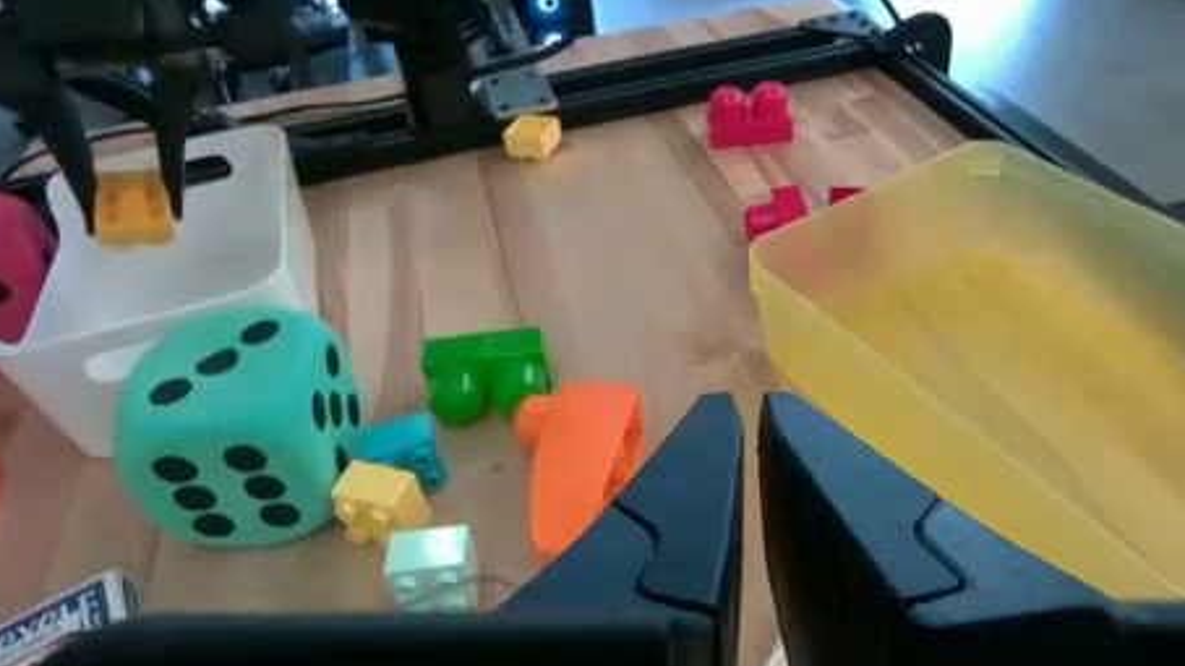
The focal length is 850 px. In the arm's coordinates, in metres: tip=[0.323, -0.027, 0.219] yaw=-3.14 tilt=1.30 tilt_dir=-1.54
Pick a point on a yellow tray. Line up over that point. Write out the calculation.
Yellow tray: pixel (1147, 400)
Going straight down, the gripper lands: below the picture
Offset right in the picture ≈ 0.192 m
Offset up in the picture ≈ 0.230 m
Picture right, in the arm's axes = (cos(yaw), sin(yaw)) = (cos(-3.14), sin(-3.14)) = (-1.000, -0.002)
Picture up, in the arm's axes = (-sin(yaw), cos(yaw)) = (0.002, -1.000)
Move = offset right × picture right + offset up × picture up = 0.192 × (-1.000, -0.002) + 0.230 × (0.002, -1.000) = (-0.192, -0.230) m
New position = tip + move = (0.323, -0.027) + (-0.192, -0.230) = (0.131, -0.257) m
Distance to move = √((-0.192)² + (-0.230)²) = 0.300 m
Lined up to begin with (within 0.02 m)? 0.300 ≥ 0.02, so no
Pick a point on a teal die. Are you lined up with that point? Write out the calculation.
Teal die: pixel (236, 403)
Going straight down, the gripper lands: below the picture
Offset right in the picture ≈ -0.212 m
Offset up in the picture ≈ 0.174 m
Picture right, in the arm's axes = (cos(yaw), sin(yaw)) = (cos(-3.14), sin(-3.14)) = (-1.000, -0.002)
Picture up, in the arm's axes = (-sin(yaw), cos(yaw)) = (0.002, -1.000)
Move = offset right × picture right + offset up × picture up = -0.212 × (-1.000, -0.002) + 0.174 × (0.002, -1.000) = (0.212, -0.174) m
New position = tip + move = (0.323, -0.027) + (0.212, -0.174) = (0.535, -0.201) m
Distance to move = √(0.212² + (-0.174)²) = 0.274 m
Lined up (within 0.02 m)? 0.274 ≥ 0.02, so no
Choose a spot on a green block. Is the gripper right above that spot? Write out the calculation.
Green block: pixel (486, 369)
Going straight down, the gripper lands: below the picture
Offset right in the picture ≈ -0.134 m
Offset up in the picture ≈ 0.247 m
Picture right, in the arm's axes = (cos(yaw), sin(yaw)) = (cos(-3.14), sin(-3.14)) = (-1.000, -0.002)
Picture up, in the arm's axes = (-sin(yaw), cos(yaw)) = (0.002, -1.000)
Move = offset right × picture right + offset up × picture up = -0.134 × (-1.000, -0.002) + 0.247 × (0.002, -1.000) = (0.134, -0.247) m
New position = tip + move = (0.323, -0.027) + (0.134, -0.247) = (0.457, -0.274) m
Distance to move = √(0.134² + (-0.247)²) = 0.281 m
Lined up (within 0.02 m)? 0.281 ≥ 0.02, so no
